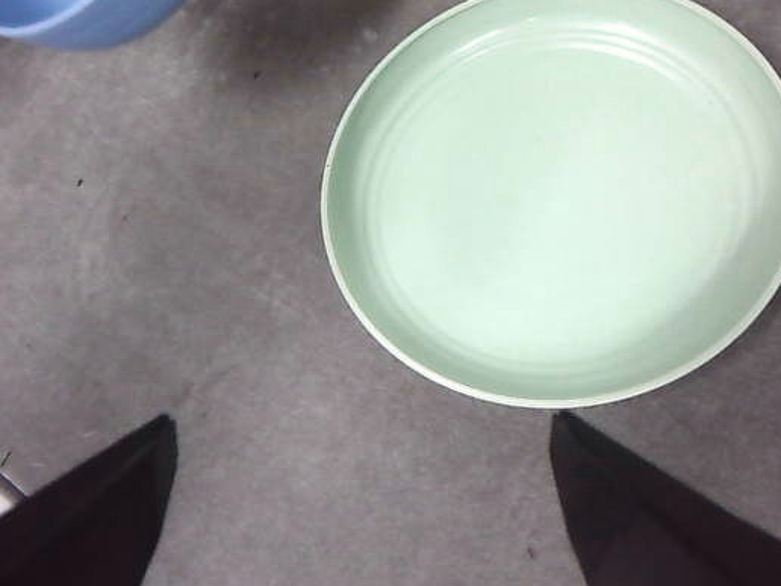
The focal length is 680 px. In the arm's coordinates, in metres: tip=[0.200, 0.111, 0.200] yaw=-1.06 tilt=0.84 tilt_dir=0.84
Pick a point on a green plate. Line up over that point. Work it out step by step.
Green plate: at (566, 187)
Going straight down, the gripper lands at: (510, 512)
Error right in the picture ~ 0.038 m
Error up in the picture ~ 0.141 m
Picture right, in the arm's axes = (cos(yaw), sin(yaw)) = (cos(-1.06), sin(-1.06)) = (0.489, -0.872)
Picture up, in the arm's axes = (-sin(yaw), cos(yaw)) = (0.872, 0.489)
Move = error right * picture right + error up * picture up = 0.038 * (0.489, -0.872) + 0.141 * (0.872, 0.489) = (0.142, 0.036) m
Goal = tip + move = (0.200, 0.111) + (0.142, 0.036) = (0.342, 0.147) m
Distance to move = sqrt(0.142**2 + 0.036**2) = 0.146 m
Lined up before the move (within 0.02 m)? 0.146 >= 0.02, so no
